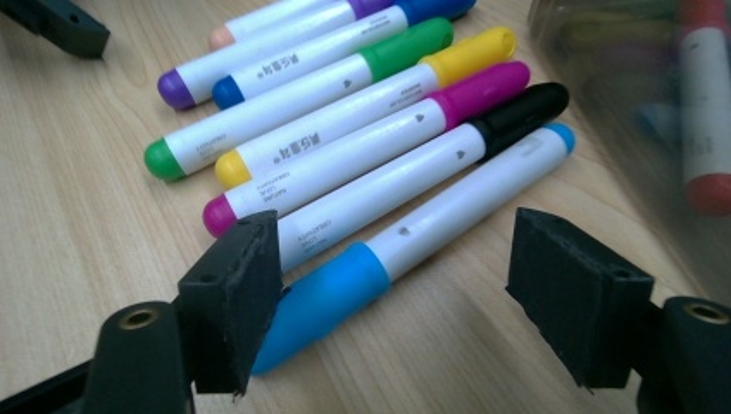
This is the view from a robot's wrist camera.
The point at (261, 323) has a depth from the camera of 7.6 cm.
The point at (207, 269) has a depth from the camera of 6.5 cm.
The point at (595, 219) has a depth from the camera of 13.2 cm.
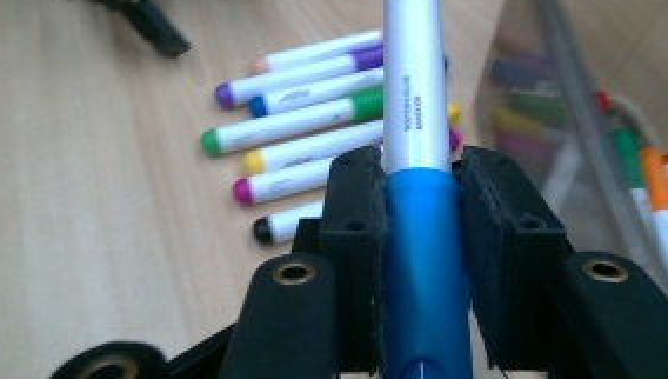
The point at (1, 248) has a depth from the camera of 26.1 cm.
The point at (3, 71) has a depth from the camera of 31.7 cm.
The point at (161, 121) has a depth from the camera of 30.7 cm.
